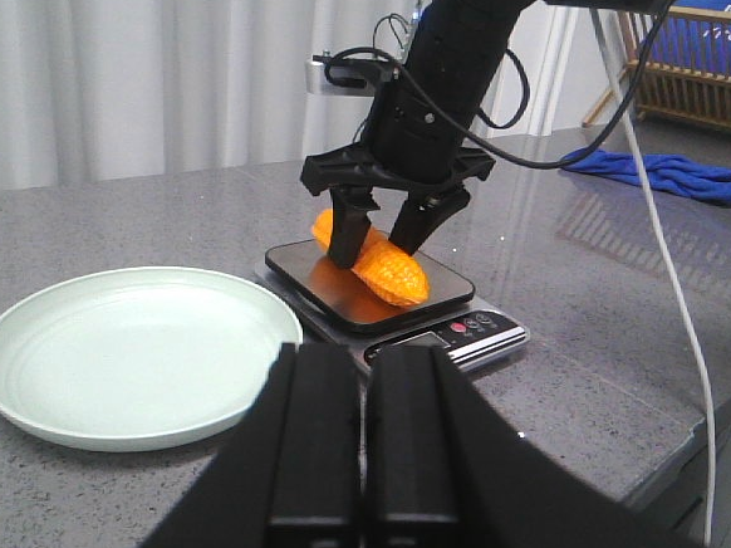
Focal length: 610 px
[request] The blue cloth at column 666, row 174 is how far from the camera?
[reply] about 948mm
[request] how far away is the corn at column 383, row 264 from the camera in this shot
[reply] about 451mm
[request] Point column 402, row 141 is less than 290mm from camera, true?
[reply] no
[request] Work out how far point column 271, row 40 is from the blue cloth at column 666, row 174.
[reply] about 623mm
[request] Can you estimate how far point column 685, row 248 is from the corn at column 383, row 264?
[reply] about 452mm
